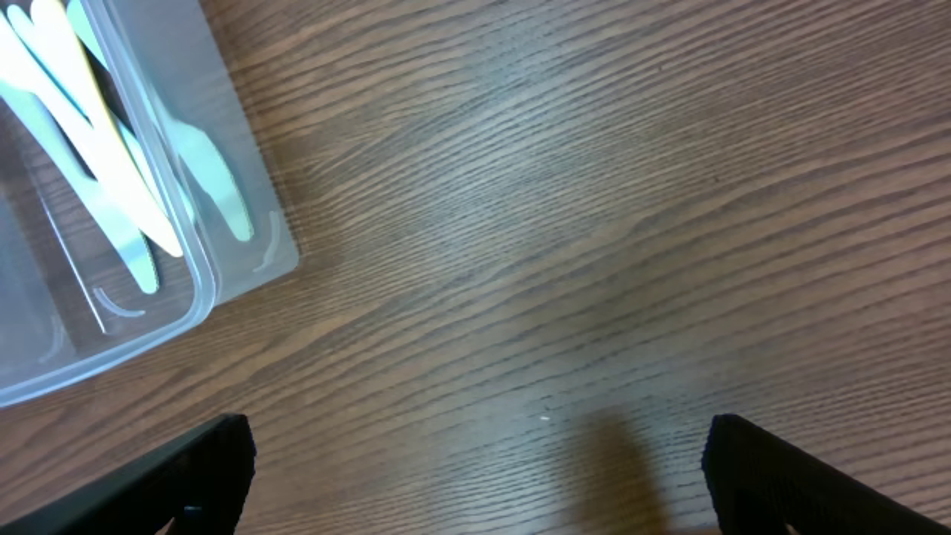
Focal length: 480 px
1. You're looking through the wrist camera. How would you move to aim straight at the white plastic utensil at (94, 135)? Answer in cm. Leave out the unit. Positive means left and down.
23.4, -2.2
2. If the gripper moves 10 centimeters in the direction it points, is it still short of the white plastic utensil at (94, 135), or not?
yes
